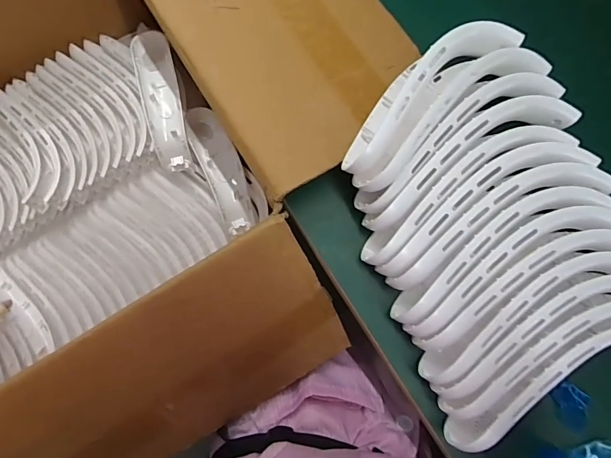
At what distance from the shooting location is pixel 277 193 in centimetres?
36.0

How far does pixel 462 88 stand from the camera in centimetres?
34.9

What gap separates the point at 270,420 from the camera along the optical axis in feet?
1.52

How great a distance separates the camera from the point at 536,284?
1.104 feet

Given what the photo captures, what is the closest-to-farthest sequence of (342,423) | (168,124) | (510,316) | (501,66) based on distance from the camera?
1. (510,316)
2. (501,66)
3. (342,423)
4. (168,124)

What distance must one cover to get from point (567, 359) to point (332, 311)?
0.668 feet

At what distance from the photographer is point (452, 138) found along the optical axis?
0.35m

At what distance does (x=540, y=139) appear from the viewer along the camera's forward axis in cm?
35.7

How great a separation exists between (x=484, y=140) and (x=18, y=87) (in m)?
0.61

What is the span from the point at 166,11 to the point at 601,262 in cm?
44.1

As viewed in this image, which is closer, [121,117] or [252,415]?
[252,415]

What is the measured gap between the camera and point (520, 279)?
1.112ft

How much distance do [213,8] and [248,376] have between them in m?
0.38

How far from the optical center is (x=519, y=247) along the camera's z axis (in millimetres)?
341

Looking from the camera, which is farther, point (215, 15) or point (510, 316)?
point (215, 15)

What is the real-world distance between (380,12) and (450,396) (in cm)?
36.0

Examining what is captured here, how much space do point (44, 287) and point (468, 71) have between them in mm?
588

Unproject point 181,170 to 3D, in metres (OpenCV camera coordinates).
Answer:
(-0.174, -0.081, 0.564)

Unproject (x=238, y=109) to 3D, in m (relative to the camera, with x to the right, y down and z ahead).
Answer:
(-0.061, -0.107, 0.368)

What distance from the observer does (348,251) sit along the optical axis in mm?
396

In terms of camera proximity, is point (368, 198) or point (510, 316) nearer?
point (510, 316)

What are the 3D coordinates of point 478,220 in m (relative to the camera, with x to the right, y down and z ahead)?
(0.140, -0.007, 0.346)

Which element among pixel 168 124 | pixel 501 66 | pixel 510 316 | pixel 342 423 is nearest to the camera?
pixel 510 316
